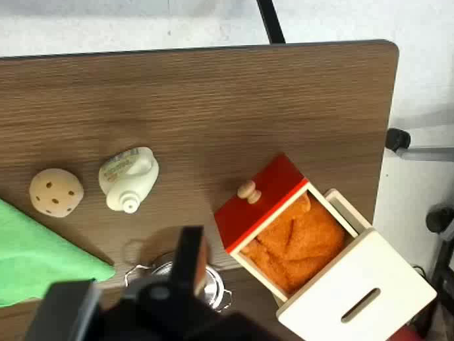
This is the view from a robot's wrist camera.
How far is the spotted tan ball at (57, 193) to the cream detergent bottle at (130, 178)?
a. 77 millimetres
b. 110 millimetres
a
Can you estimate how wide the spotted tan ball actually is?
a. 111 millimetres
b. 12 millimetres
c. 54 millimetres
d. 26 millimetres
c
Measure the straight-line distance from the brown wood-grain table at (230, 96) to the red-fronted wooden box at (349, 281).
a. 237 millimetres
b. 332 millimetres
a
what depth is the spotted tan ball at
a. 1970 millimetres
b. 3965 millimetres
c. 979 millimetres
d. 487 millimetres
d
